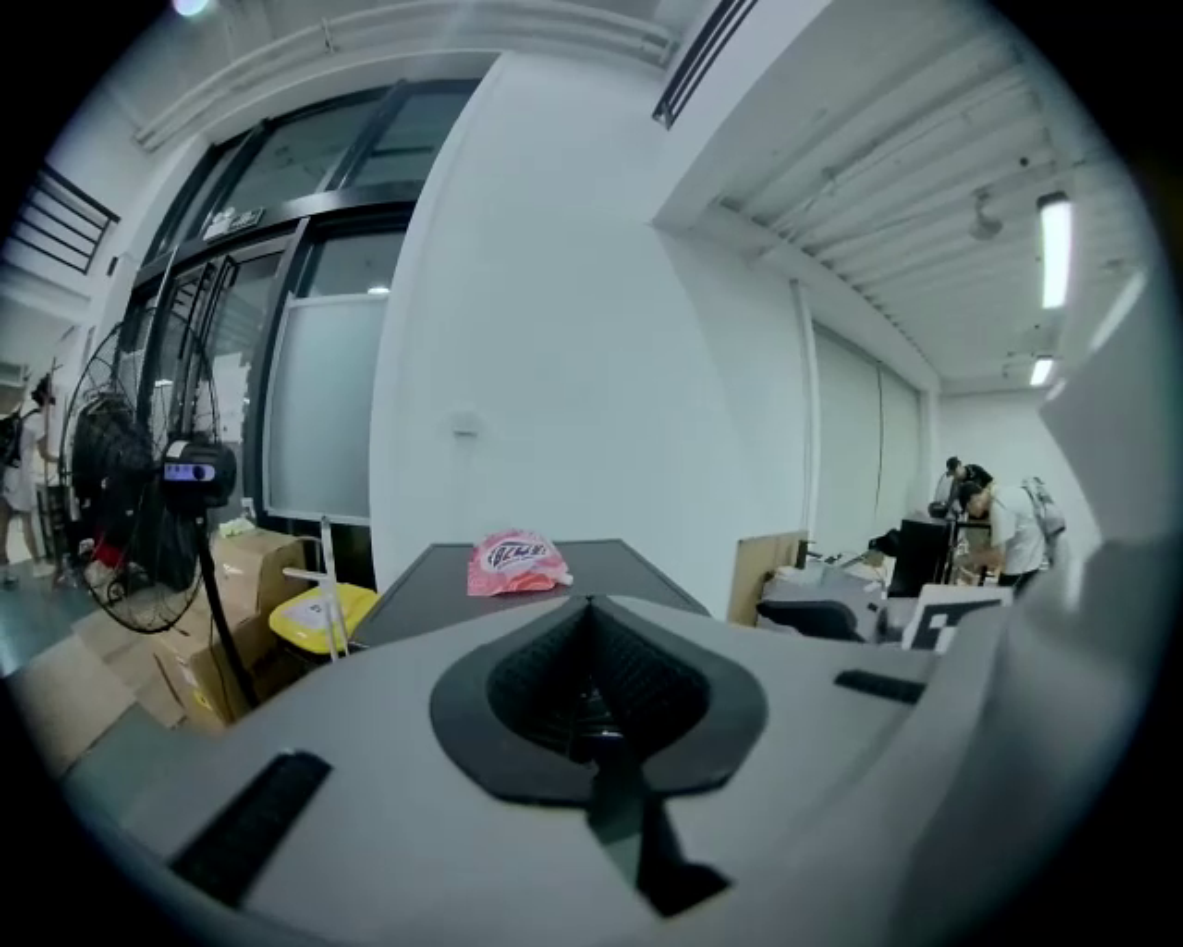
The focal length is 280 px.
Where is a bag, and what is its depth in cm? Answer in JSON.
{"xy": [514, 565], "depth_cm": 56.7}
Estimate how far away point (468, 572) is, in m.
0.588
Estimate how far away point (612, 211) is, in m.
1.121
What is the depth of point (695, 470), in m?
1.277
